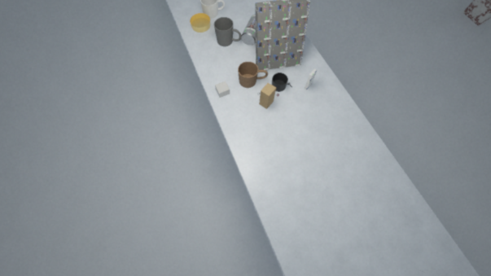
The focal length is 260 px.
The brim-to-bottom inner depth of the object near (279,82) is 4.1cm.
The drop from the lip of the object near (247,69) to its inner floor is 6.9cm.
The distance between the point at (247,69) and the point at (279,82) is 13.8cm.
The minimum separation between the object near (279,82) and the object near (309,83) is 6.9cm.
